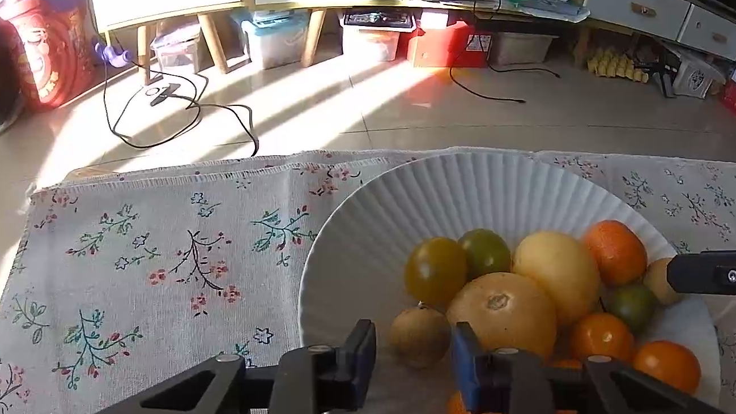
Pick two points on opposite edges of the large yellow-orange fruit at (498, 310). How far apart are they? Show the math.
Physical size: about 4.7 cm
Edge pixels: (452, 303), (556, 320)
Size in pixels = sqrt((556 - 452)^2 + (320 - 303)^2) = 105 px
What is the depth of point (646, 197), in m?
0.319
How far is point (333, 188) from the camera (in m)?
0.258
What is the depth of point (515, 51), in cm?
115.9
